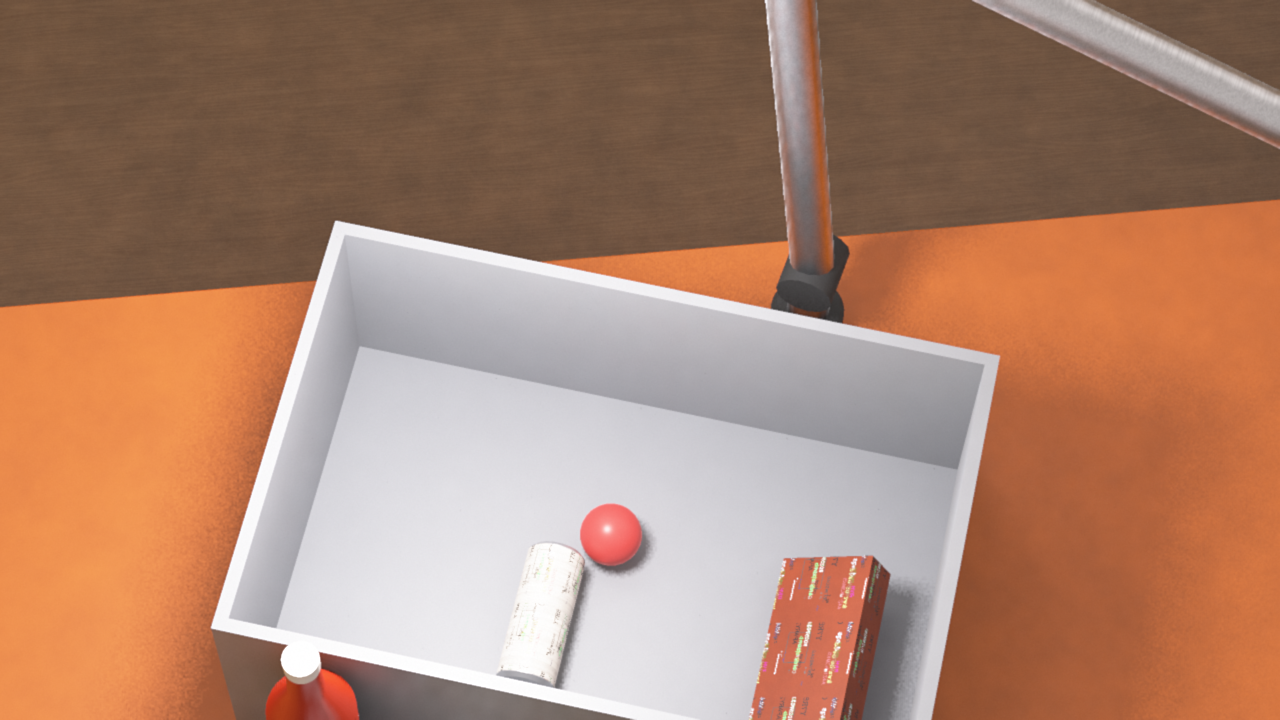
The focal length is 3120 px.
Estimate the distance between the camera and the ball seen at (610,534). Give it in centimeters. Format: JSON
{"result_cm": 283}

Could you estimate how far the spot at (829,717) is from the camera (centimeters)? Format: JSON
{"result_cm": 273}

Which is the far one, the spot at (501,236) or the spot at (162,504)? Format: JSON
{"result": "spot at (501,236)"}

how far away is the can seen at (542,614) from the camera in this shot
Give it in centimeters. Format: JSON
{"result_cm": 279}

So how far away from us is the spot at (635,697) in this picture (centimeters)? Format: JSON
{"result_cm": 281}

